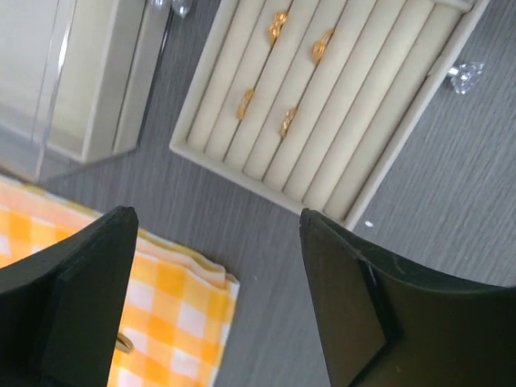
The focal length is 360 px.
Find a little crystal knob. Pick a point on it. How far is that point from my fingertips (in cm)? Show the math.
Where the fingertips would meet: pixel (217, 214), depth ~ 14.9 cm
Little crystal knob: pixel (464, 75), depth ~ 19.6 cm
Forward = object depth - fingertip depth = 19.6 - 14.9 = 4.7 cm
Right of the fingertips ~ 13.6 cm
Down from the fingertips ~ -7.1 cm
Total distance = sqrt(forward**2 + right**2 + down**2) = sqrt(4.7**2 + 13.6**2 + (-7.1)**2) = 16.0 cm
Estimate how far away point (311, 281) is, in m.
0.130
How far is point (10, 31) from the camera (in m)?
0.247
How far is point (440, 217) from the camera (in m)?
0.231
